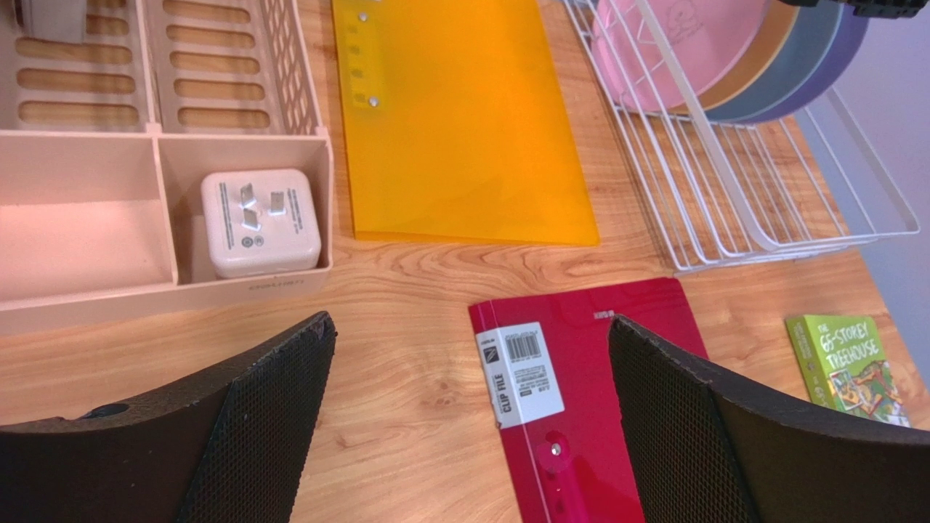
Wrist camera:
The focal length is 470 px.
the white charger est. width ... 5.6 centimeters
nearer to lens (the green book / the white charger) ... The white charger
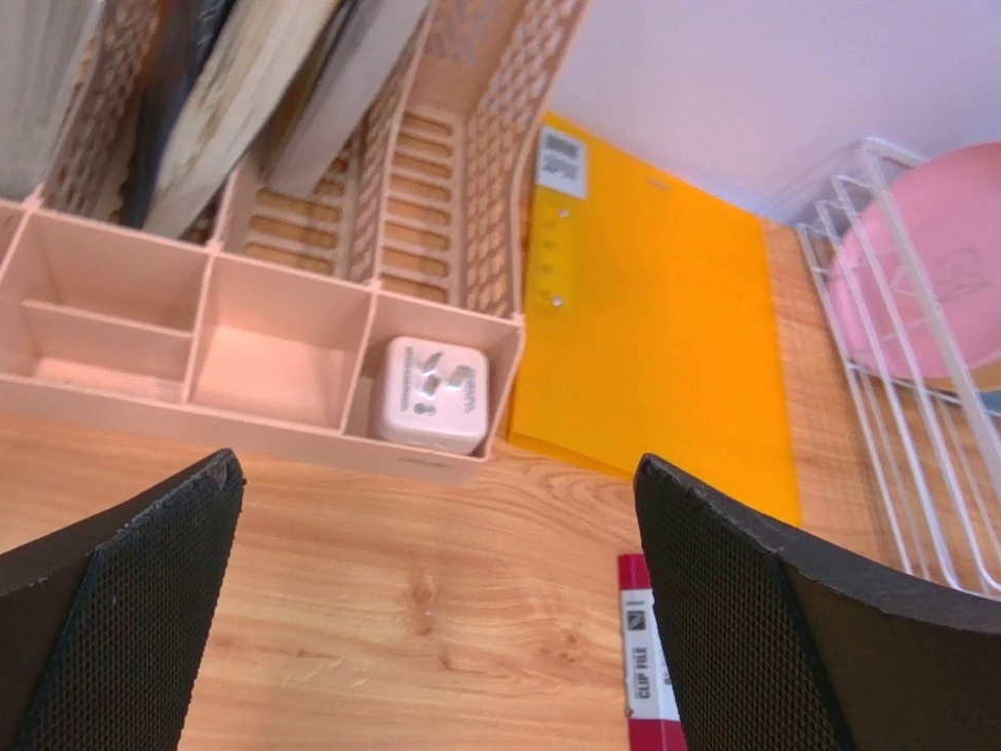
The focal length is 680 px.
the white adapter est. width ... 5.9 centimeters
